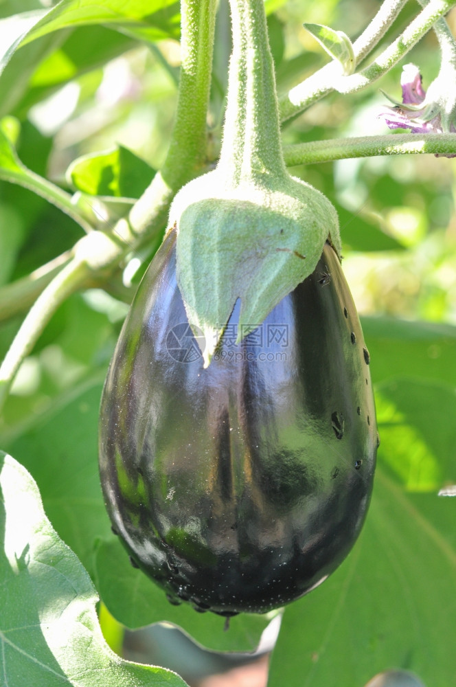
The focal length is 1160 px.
depth from camera for the eggplant It's roughly 40 centimeters from the lens.
the depth at the spot at pixel column 237, row 180? Looks like 40 centimeters.
What's the z-distance of the spot at pixel column 283, row 339 from the camera? That's 40 centimeters.
Checking: how far is the spot at pixel column 154, row 487 from my camera right now? Roughly 41 centimeters.
